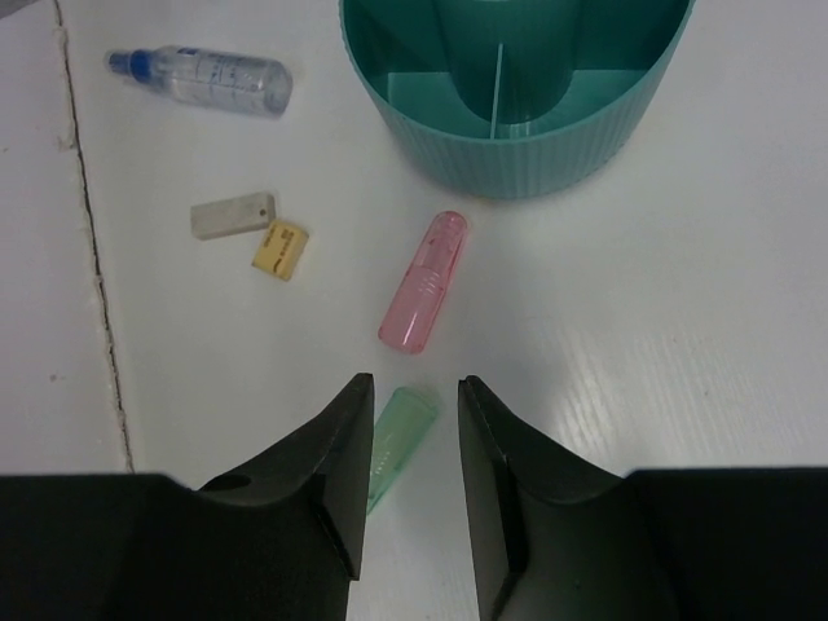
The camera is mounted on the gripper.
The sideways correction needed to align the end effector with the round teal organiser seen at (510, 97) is 4.7 cm right.
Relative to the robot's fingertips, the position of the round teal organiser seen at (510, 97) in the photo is higher.
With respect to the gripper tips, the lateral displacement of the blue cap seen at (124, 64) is 19.5 cm left.
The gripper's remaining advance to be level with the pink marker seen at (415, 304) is 11.2 cm.
